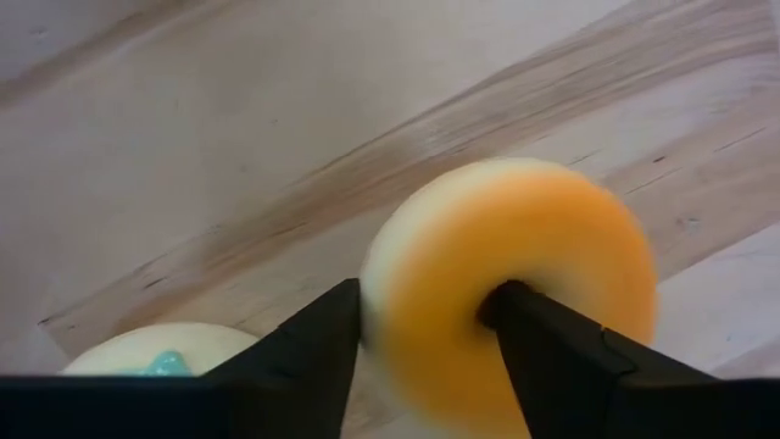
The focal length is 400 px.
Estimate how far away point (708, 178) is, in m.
0.121
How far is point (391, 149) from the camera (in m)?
0.110
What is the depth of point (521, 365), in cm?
8.7
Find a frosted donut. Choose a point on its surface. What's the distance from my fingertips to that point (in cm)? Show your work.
Where the fingertips would meet: pixel (430, 292), depth ~ 11.0 cm
Frosted donut: pixel (510, 220), depth ~ 8.9 cm
Forward = object depth - fingertip depth = 8.9 - 11.0 = -2.1 cm
Right of the fingertips ~ 1.6 cm
Down from the fingertips ~ -2.0 cm
Straight-line distance = sqrt(forward**2 + right**2 + down**2) = sqrt((-2.1)**2 + 1.6**2 + (-2.0)**2) = 3.3 cm
